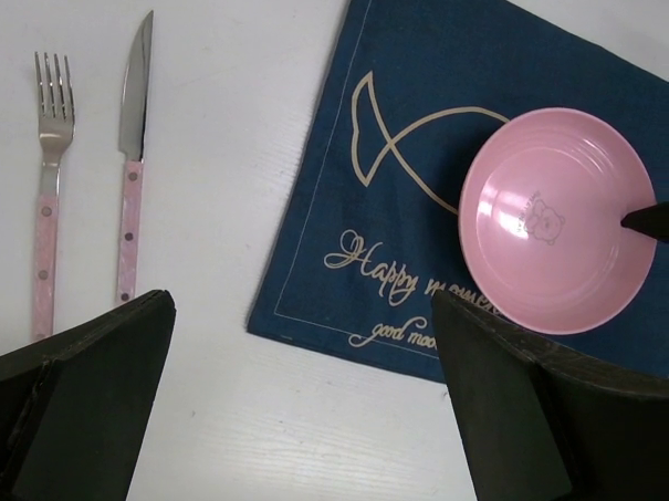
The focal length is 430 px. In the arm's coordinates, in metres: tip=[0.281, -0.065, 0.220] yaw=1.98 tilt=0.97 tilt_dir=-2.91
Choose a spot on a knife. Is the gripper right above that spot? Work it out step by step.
Knife: at (134, 102)
Going straight down, the gripper lands at: (248, 286)
Error right in the image ≈ -0.089 m
Error up in the image ≈ 0.142 m
Image right, in the arm's axes = (cos(yaw), sin(yaw)) = (cos(1.98), sin(1.98)) = (-0.398, 0.917)
Image up, in the arm's axes = (-sin(yaw), cos(yaw)) = (-0.917, -0.398)
Move = error right × image right + error up × image up = -0.089 × (-0.398, 0.917) + 0.142 × (-0.917, -0.398) = (-0.095, -0.138) m
New position = tip + move = (0.281, -0.065) + (-0.095, -0.138) = (0.186, -0.203) m
Distance to move = √((-0.095)² + (-0.138)²) = 0.168 m
Lined up (within 0.02 m)? 0.168 ≥ 0.02, so no
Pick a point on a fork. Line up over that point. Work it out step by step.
Fork: at (55, 101)
Going straight down, the gripper lands at: (248, 286)
Error right in the image ≈ -0.143 m
Error up in the image ≈ 0.137 m
Image right, in the arm's axes = (cos(yaw), sin(yaw)) = (cos(1.98), sin(1.98)) = (-0.398, 0.917)
Image up, in the arm's axes = (-sin(yaw), cos(yaw)) = (-0.917, -0.398)
Move = error right × image right + error up × image up = -0.143 × (-0.398, 0.917) + 0.137 × (-0.917, -0.398) = (-0.069, -0.186) m
New position = tip + move = (0.281, -0.065) + (-0.069, -0.186) = (0.212, -0.251) m
Distance to move = √((-0.069)² + (-0.186)²) = 0.198 m
Lined up before moving (within 0.02 m)? 0.198 ≥ 0.02, so no
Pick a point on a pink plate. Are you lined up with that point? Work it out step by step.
Pink plate: at (554, 181)
Going straight down, the gripper lands at: (248, 286)
Error right in the image ≈ 0.293 m
Error up in the image ≈ 0.097 m
Image right, in the arm's axes = (cos(yaw), sin(yaw)) = (cos(1.98), sin(1.98)) = (-0.398, 0.917)
Image up, in the arm's axes = (-sin(yaw), cos(yaw)) = (-0.917, -0.398)
Move = error right × image right + error up × image up = 0.293 × (-0.398, 0.917) + 0.097 × (-0.917, -0.398) = (-0.206, 0.230) m
New position = tip + move = (0.281, -0.065) + (-0.206, 0.230) = (0.075, 0.165) m
Distance to move = √((-0.206)² + 0.230²) = 0.309 m
Lined up (within 0.02 m)? 0.309 ≥ 0.02, so no
